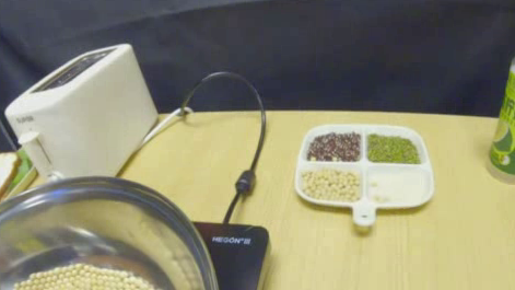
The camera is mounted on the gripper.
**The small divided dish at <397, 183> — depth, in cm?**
approximately 38.1 centimeters

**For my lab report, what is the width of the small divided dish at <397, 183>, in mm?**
approximately 165 millimeters

